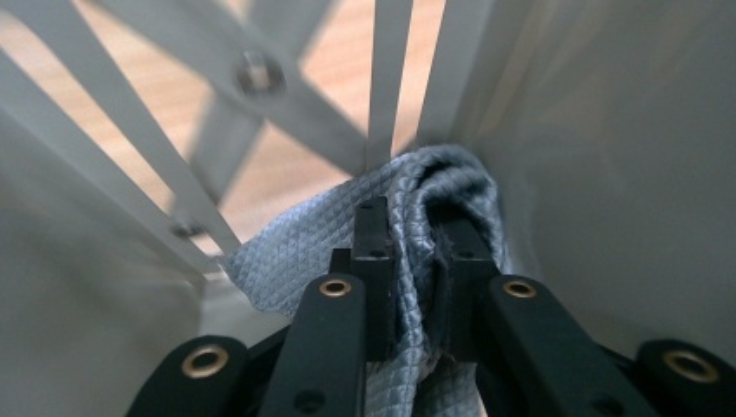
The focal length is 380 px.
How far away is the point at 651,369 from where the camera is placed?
0.056 metres

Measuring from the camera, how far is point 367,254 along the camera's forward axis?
0.077 m

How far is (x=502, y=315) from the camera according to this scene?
2.53 inches

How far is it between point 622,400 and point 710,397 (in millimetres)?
15

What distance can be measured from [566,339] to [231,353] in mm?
52

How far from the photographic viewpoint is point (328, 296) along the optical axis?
68mm

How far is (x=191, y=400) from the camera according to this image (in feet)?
0.167

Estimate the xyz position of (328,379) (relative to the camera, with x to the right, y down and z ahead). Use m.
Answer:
(-0.005, 0.023, 0.051)

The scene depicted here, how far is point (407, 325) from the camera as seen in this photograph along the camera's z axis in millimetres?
83

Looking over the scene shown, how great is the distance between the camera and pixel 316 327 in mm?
61

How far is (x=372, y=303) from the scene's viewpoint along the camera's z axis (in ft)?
0.255

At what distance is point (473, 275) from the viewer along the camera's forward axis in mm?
76

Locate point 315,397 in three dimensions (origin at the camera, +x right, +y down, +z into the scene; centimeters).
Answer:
(-0.7, 2.5, 5.0)

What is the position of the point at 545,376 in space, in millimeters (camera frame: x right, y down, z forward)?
(24, 23, 51)
